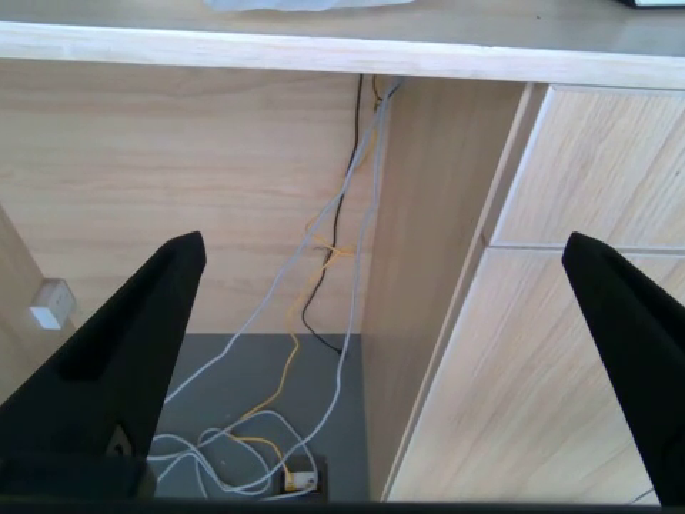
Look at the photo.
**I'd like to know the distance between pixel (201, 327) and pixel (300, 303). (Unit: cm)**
Around 26.7 cm

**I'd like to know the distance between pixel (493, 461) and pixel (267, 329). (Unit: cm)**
Around 67.1 cm

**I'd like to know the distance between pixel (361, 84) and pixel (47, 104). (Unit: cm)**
Around 48.5 cm

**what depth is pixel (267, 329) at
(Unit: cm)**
Around 116.2 cm

